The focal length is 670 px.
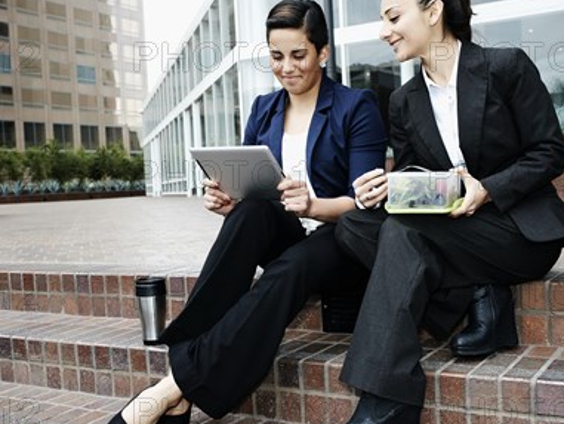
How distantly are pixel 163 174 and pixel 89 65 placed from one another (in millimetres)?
33187

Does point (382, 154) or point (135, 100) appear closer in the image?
point (382, 154)

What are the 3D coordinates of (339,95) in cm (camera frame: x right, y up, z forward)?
(22, 43, 252)

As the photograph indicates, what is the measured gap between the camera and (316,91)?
8.44 ft

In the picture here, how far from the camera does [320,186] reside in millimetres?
2488

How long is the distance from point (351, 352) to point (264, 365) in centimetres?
31

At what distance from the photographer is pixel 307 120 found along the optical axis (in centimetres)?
256

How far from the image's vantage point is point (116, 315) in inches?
131

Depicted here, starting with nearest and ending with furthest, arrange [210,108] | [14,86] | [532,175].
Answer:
[532,175], [210,108], [14,86]

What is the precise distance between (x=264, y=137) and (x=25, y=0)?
5564 cm

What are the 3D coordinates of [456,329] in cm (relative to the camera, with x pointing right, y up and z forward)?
(61, -41, 234)

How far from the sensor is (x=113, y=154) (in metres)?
43.6

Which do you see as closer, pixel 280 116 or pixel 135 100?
pixel 280 116

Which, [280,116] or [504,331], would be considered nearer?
[504,331]

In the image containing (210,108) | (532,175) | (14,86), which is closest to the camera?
(532,175)

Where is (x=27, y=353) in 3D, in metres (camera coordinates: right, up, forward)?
(-1.14, -0.63, 3.00)

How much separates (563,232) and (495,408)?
0.57m

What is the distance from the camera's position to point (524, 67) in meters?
2.12

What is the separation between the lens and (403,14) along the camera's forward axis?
2.13 meters

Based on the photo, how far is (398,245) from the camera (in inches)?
77.1

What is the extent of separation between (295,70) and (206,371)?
1.12 m

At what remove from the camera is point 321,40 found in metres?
2.44

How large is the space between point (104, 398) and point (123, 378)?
0.47 feet
